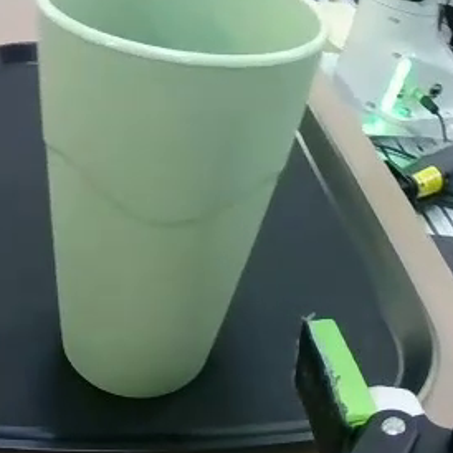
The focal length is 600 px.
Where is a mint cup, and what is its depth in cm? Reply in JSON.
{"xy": [181, 61], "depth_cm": 13.4}
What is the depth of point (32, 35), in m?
0.515
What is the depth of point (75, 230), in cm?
18.1
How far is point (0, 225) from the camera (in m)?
0.293
